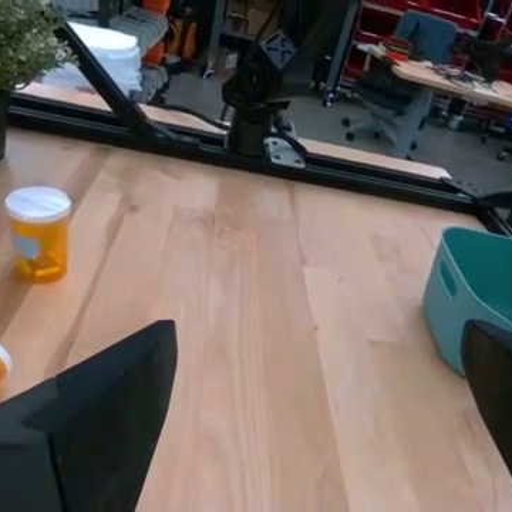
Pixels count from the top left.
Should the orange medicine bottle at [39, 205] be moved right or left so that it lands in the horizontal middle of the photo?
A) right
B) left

A) right

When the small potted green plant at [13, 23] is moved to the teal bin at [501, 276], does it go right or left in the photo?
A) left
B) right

B) right

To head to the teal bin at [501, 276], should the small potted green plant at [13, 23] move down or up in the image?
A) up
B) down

B) down

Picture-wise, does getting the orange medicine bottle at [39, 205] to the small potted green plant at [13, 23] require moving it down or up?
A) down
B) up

B) up

